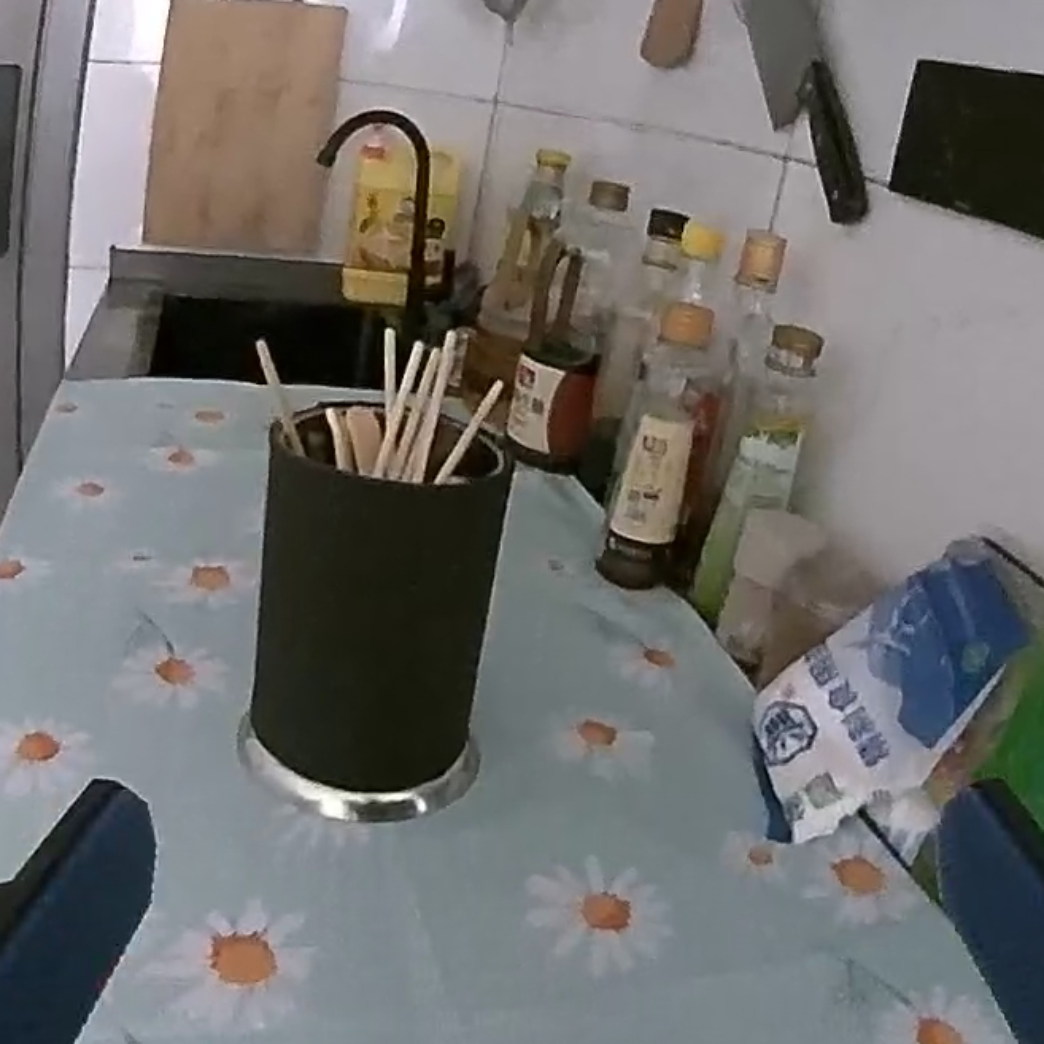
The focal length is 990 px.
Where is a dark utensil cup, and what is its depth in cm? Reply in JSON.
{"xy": [375, 579], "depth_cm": 39.0}
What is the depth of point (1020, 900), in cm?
9.0
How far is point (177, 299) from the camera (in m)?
1.246
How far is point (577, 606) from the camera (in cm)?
65.8
